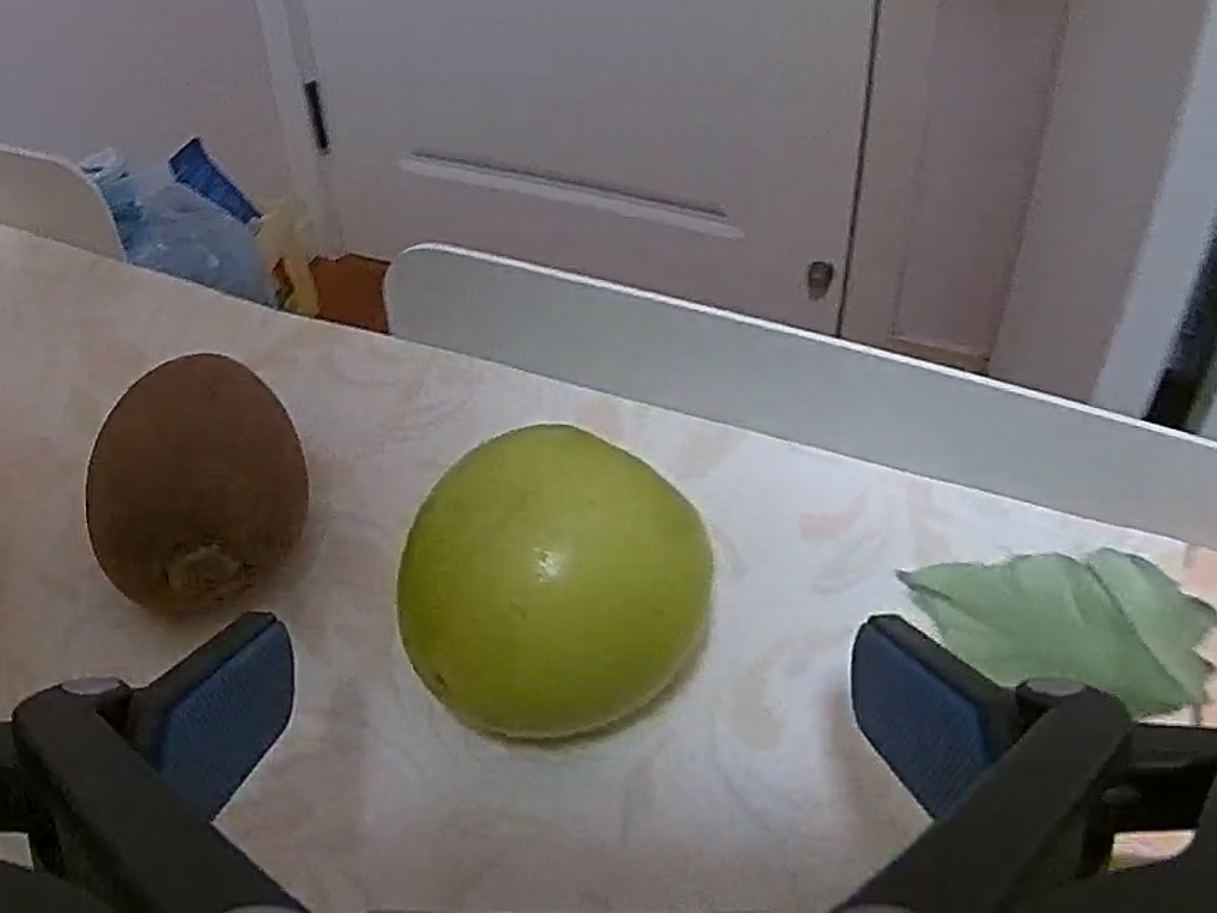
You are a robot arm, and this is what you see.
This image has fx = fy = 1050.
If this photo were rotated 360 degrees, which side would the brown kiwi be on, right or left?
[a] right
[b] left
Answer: b
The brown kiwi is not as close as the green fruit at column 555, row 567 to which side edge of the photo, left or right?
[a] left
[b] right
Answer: b
